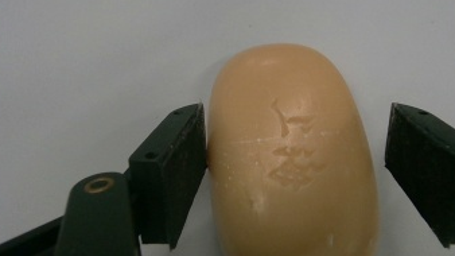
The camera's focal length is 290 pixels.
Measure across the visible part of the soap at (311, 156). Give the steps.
Physical size ≈ 4.7 cm
Opposite edges: (207, 156), (369, 156)
Apparent size = 369 - 207 = 162 px
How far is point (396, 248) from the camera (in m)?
0.109
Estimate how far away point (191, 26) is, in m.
0.144
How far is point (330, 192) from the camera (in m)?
0.077
